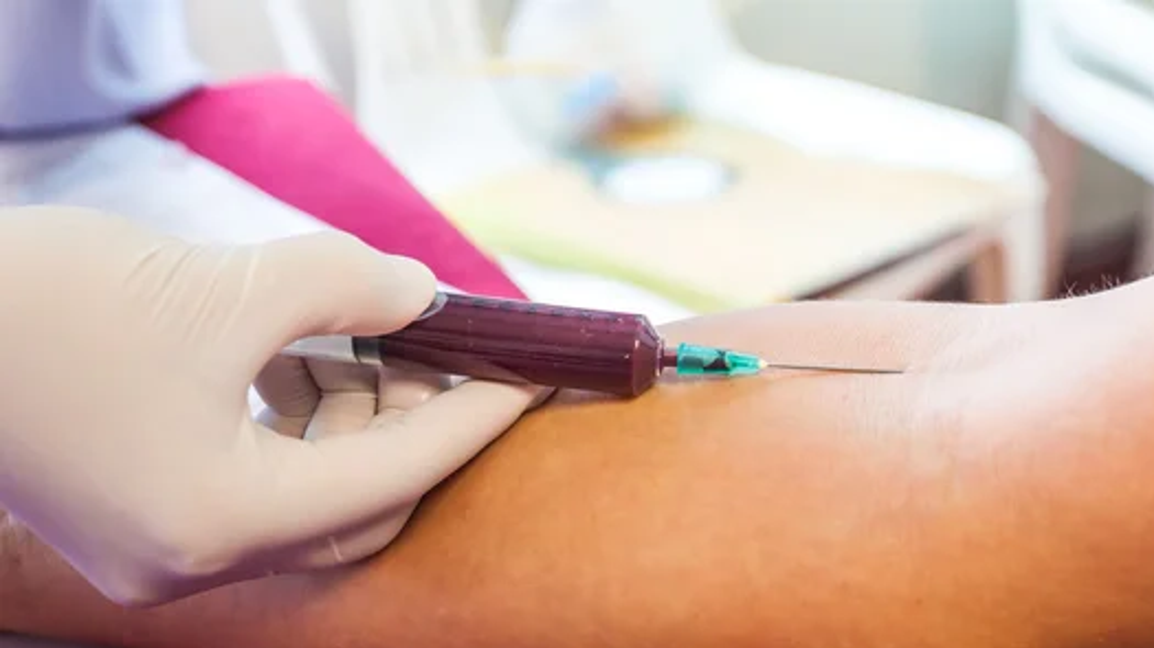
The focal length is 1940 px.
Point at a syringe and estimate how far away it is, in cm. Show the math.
Position in the image: (539, 345)
Endpoints: (289, 345), (900, 372)
Size in pixels = √((900 - 289)² + (372 - 345)²) = 612 px
Actual size ≈ 10.4 cm
Distance = focal length · actual size / size in pixels = 1940 · 10.4 / 612 = 33.0 cm
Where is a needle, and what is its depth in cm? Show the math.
Position in the image: (834, 370)
Endpoints: (766, 365), (902, 372)
Size in pixels = √((902 - 766)² + (372 - 365)²) = 136 px
Actual size ≈ 2.4 cm
Distance = focal length · actual size / size in pixels = 1940 · 2.4 / 136 = 34.2 cm
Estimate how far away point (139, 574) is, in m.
0.317
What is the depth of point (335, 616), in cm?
34.7
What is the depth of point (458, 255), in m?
0.444
